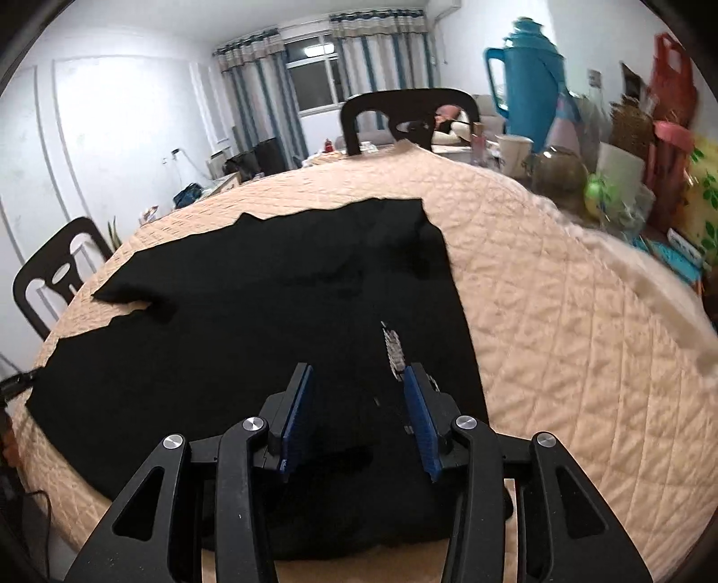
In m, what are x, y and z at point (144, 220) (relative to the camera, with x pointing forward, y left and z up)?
(1.481, 1.514, 0.573)

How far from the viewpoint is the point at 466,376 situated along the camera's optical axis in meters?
0.148

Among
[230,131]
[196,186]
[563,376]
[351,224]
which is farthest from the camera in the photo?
[230,131]

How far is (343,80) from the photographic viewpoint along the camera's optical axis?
123.59 inches

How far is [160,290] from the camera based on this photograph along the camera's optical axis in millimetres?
276

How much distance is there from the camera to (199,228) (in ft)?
1.494

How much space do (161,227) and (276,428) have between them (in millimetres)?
725

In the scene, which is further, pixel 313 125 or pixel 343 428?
pixel 313 125

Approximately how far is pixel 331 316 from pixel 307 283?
52 millimetres

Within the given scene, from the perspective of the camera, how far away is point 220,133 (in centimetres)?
304.6

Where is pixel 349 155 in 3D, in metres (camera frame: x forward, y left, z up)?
(0.661, 0.019, 0.383)

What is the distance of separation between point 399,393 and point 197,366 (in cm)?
15.4

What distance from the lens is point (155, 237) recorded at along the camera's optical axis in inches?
20.29

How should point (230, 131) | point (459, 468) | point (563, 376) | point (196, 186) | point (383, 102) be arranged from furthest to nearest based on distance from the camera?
point (230, 131) > point (196, 186) > point (383, 102) > point (563, 376) > point (459, 468)

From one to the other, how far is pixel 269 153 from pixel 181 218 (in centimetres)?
357.4

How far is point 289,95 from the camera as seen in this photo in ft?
10.485

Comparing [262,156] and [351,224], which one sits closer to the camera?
[351,224]

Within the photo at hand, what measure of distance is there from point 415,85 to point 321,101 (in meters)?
1.463

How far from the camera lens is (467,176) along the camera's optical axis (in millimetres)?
375

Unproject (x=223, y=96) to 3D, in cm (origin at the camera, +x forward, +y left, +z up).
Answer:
(291.8, 198.9, 305.5)

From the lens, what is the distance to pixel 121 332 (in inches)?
9.52

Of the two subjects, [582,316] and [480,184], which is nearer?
[582,316]
